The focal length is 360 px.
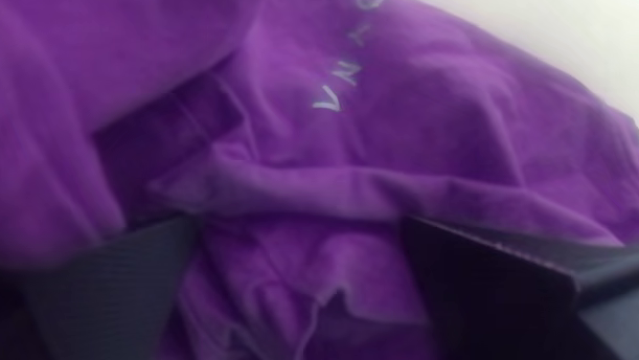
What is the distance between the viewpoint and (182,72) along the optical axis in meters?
0.109

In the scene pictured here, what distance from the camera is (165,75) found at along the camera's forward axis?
0.352 feet

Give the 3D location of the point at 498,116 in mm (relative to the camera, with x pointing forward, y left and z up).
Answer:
(105, -58, 19)

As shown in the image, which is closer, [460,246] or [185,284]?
[460,246]

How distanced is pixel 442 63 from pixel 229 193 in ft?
0.262

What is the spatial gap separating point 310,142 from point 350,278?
0.042 m

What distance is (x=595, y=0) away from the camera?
0.138 meters

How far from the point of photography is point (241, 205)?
10.3 cm

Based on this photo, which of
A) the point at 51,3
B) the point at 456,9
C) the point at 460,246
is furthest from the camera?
the point at 456,9

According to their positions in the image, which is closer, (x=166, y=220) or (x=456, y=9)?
(x=166, y=220)

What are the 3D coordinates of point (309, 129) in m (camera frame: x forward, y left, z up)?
(0.110, 0.003, 0.016)

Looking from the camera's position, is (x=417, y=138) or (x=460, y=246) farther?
(x=417, y=138)

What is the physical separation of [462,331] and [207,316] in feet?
0.235

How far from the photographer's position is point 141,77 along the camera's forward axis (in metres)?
0.105

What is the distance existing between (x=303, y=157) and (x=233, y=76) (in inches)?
1.36

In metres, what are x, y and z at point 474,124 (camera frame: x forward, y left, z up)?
(0.104, -0.049, 0.016)

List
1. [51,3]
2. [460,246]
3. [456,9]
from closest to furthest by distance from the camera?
1. [460,246]
2. [51,3]
3. [456,9]

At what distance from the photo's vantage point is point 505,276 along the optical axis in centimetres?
6.3

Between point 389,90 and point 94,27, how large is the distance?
0.107 m

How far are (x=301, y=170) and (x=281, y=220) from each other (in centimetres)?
1.6

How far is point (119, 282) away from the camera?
0.067 metres

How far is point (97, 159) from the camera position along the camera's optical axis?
0.339 feet

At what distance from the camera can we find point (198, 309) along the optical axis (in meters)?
0.100
